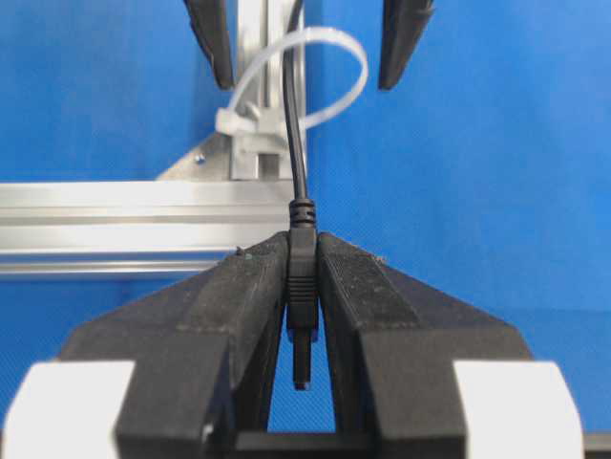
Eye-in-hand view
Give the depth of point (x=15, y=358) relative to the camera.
Close to 22.7 cm.
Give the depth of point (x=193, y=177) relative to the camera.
Close to 23.6 cm.
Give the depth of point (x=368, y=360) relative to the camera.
Close to 6.9 cm.
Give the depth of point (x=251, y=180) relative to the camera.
Close to 23.1 cm.
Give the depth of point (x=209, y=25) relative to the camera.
Close to 19.1 cm.
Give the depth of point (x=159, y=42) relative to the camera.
Close to 29.5 cm.
